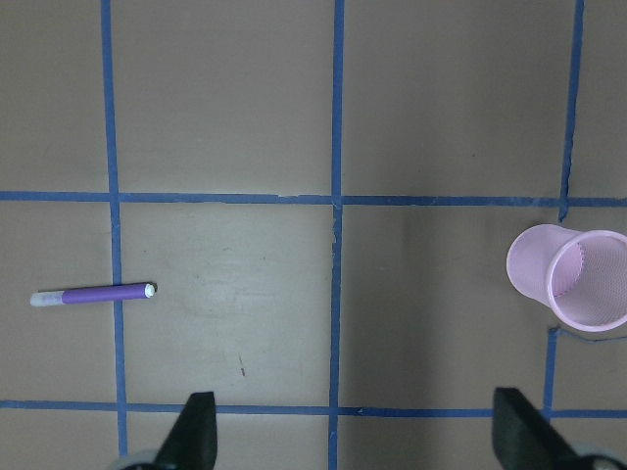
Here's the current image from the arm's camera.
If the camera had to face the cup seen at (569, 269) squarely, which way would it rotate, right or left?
right
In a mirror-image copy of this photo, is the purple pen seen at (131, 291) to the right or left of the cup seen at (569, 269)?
right
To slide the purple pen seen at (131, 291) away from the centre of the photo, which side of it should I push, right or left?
right
